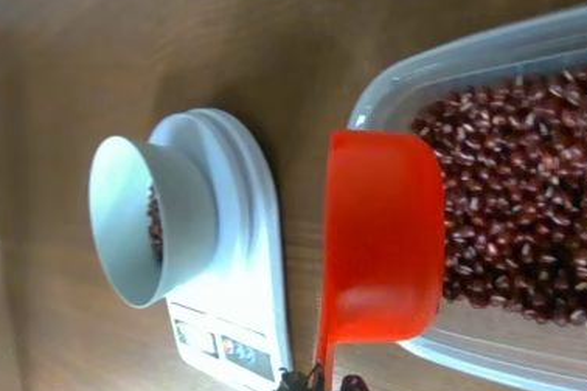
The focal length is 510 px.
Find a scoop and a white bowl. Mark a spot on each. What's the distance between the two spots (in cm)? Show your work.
Scoop: pixel (384, 216), depth: about 10.2 cm
White bowl: pixel (117, 174), depth: about 38.3 cm
Difference across the image: about 17.7 cm
Depth difference = 38.3 - 10.2 = 28.1 cm
Total distance = sqrt(difference across the image^2 + depth difference^2) = sqrt(17.7^2 + 28.1^2) = 33.2 cm
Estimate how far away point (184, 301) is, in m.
0.440
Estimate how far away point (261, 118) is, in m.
0.369
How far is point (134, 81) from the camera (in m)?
0.505
